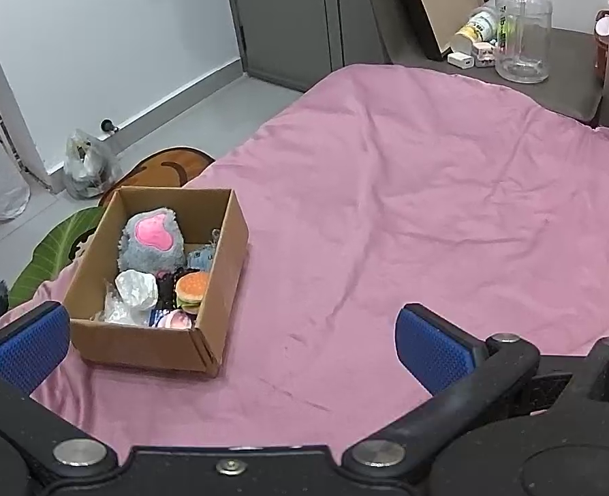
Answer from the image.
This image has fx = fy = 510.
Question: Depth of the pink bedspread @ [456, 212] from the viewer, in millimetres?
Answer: 629 mm

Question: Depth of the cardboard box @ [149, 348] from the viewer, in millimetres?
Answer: 471 mm

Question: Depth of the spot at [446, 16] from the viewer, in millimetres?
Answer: 1008 mm

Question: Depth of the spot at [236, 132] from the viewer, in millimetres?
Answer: 1673 mm

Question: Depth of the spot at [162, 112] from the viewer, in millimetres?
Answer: 1722 mm

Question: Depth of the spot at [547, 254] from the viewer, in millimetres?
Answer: 554 mm

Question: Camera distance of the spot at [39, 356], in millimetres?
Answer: 104 mm

